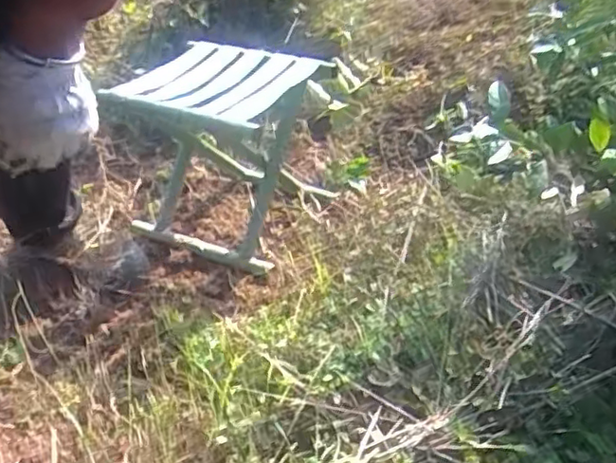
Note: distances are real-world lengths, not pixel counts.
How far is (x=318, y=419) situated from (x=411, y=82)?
76.1cm

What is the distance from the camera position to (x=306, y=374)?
0.694 metres

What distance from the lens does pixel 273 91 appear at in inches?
34.76

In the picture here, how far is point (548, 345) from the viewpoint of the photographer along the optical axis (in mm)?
682

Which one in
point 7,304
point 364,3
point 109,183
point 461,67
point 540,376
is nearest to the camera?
point 540,376

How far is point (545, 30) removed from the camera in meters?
1.192

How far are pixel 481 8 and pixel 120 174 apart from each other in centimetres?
82.2

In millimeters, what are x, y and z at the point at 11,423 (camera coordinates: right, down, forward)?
(-344, 223, 728)

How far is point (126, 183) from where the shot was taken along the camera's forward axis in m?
1.103

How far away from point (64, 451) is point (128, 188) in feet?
1.738

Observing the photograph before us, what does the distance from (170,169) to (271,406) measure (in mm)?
623

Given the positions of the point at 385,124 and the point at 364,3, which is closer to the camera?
the point at 385,124

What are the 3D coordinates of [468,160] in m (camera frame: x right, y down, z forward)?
(0.257, -0.113, 1.002)

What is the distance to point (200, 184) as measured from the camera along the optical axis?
43.58 inches

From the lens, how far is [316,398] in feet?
2.252

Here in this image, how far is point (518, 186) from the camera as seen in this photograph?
0.902m

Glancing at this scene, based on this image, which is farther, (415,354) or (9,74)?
(415,354)

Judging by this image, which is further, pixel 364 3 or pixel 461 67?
pixel 364 3

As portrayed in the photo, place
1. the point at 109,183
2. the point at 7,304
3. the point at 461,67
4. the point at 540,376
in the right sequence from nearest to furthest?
the point at 540,376
the point at 7,304
the point at 109,183
the point at 461,67

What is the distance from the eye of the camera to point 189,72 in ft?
3.205

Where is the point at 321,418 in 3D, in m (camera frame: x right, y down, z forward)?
(0.015, 0.202, 0.677)

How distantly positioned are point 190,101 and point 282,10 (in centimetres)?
46.8

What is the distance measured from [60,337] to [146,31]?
1.974 ft
